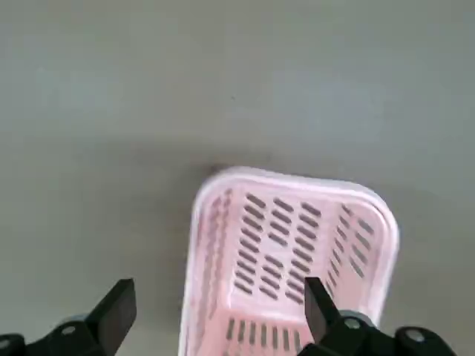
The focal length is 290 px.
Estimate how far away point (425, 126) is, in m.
0.391
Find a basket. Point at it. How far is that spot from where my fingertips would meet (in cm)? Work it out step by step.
Where the fingertips would meet: at (222, 279), depth ≈ 15.6 cm
Basket: at (289, 245), depth ≈ 43.9 cm
Ahead = object depth − fingertip depth = 43.9 − 15.6 = 28.3 cm
Right of the fingertips ≈ 8.7 cm
Down from the fingertips ≈ 4.7 cm
Straight-line distance = √(ahead² + right² + down²) = √(28.3² + 8.7² + 4.7²) = 30.0 cm
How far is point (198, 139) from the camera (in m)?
0.429
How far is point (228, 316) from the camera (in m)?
0.451
